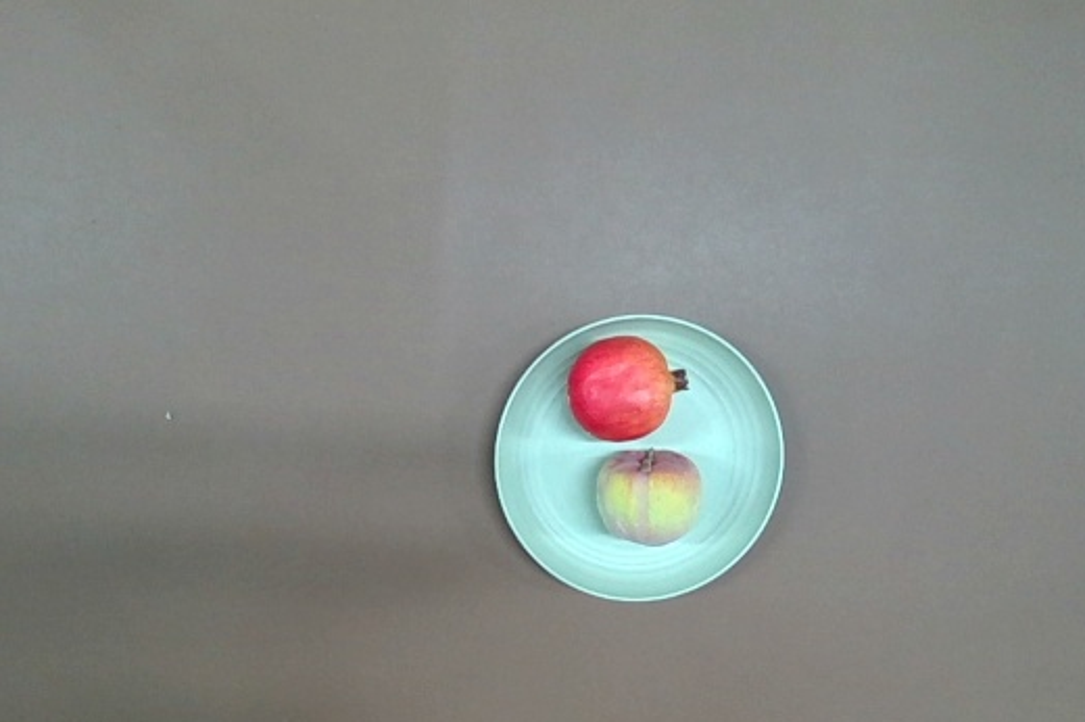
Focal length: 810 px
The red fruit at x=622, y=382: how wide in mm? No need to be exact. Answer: 73 mm
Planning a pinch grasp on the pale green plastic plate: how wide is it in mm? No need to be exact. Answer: 224 mm
